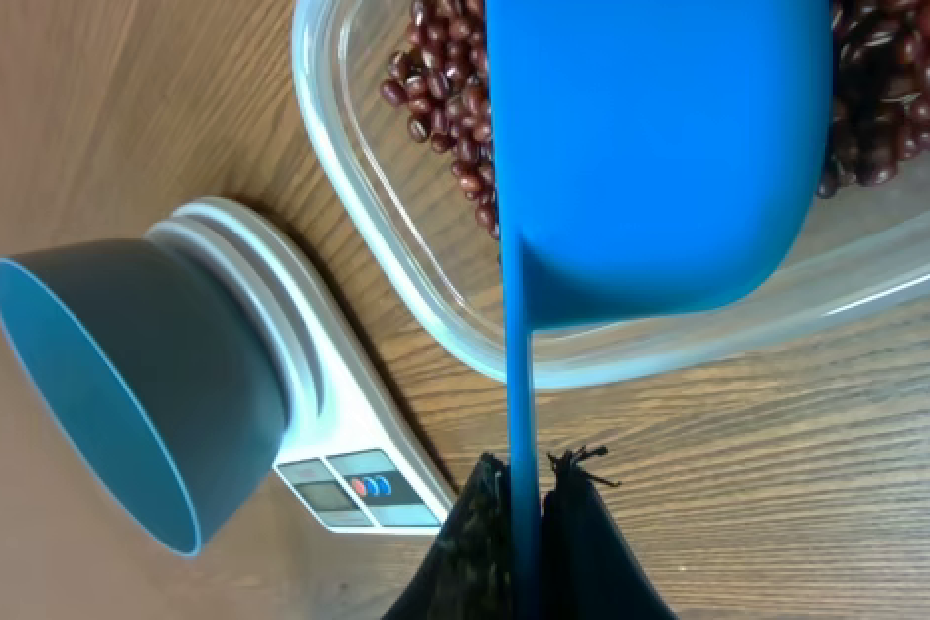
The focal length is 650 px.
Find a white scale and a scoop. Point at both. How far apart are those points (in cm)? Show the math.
White scale: at (358, 469), depth ≈ 35.4 cm
Scoop: at (662, 40), depth ≈ 9.3 cm
Difference across the image ≈ 19.1 cm
Depth difference = 35.4 − 9.3 = 26.1 cm
Distance = √(difference across the image² + depth difference²) = √(19.1² + 26.1²) = 32.3 cm
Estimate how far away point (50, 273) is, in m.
0.260
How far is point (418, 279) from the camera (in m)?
0.171
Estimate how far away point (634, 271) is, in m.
0.096
